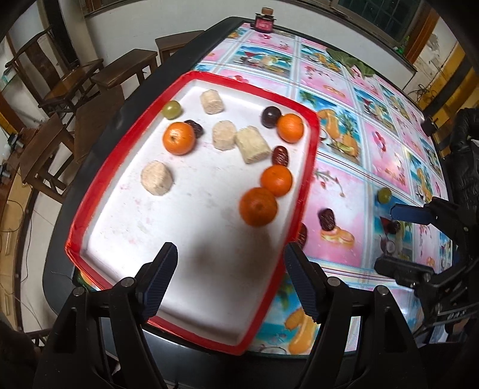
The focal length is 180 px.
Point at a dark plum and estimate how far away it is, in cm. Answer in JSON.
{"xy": [271, 116], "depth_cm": 21.3}
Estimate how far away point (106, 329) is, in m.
0.127
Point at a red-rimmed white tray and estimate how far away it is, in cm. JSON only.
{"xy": [308, 167], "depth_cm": 19.6}
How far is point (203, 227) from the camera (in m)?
0.180
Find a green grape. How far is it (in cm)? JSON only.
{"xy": [384, 194], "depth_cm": 20.0}
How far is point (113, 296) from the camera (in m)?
0.059
